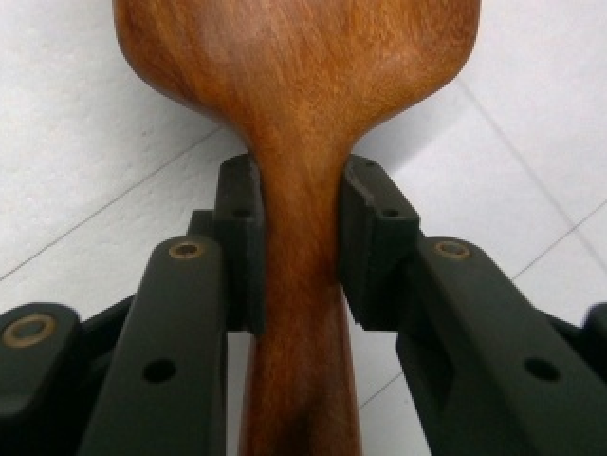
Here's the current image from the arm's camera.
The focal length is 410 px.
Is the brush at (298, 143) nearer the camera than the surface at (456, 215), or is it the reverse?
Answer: That would be the brush at (298, 143).
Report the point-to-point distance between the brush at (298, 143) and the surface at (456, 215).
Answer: They're about 6.2 centimeters apart.
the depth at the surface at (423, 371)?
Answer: I'd say 7.8 centimeters.
